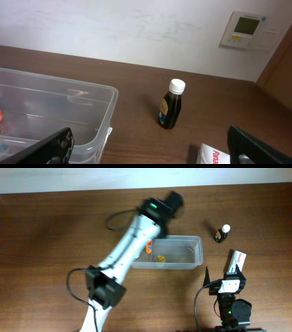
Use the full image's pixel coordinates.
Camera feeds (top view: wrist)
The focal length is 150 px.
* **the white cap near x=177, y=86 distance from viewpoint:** 11.5 in
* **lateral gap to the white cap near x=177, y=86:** Right by 2.5 in
